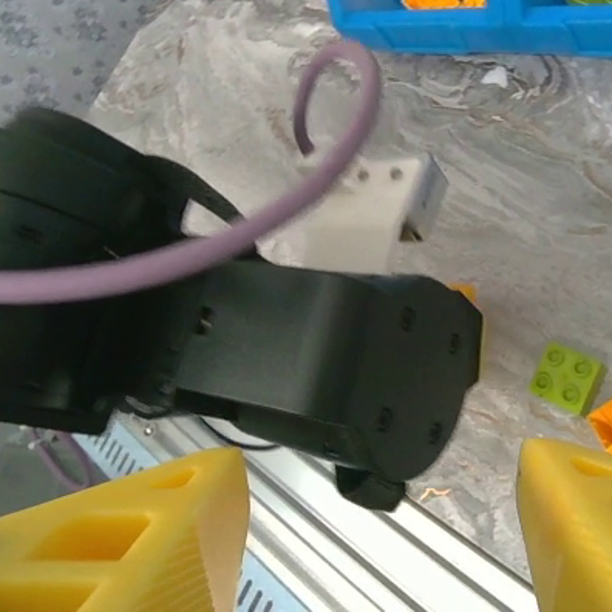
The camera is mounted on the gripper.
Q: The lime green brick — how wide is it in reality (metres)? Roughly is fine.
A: approx. 0.03 metres
